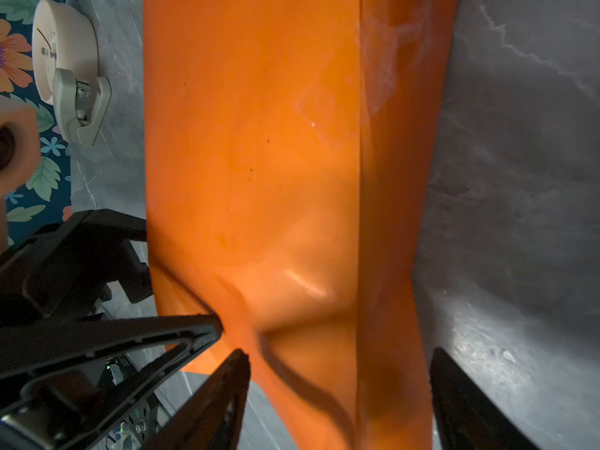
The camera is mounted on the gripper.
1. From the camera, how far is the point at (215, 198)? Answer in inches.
4.2 inches
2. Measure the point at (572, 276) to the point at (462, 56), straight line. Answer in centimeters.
10.5 centimeters
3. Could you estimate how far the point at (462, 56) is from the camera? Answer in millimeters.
111 millimeters
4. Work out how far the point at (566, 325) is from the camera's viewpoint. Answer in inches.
3.8 inches
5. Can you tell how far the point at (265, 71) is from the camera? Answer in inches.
3.0 inches
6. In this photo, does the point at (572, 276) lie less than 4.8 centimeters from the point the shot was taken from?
no
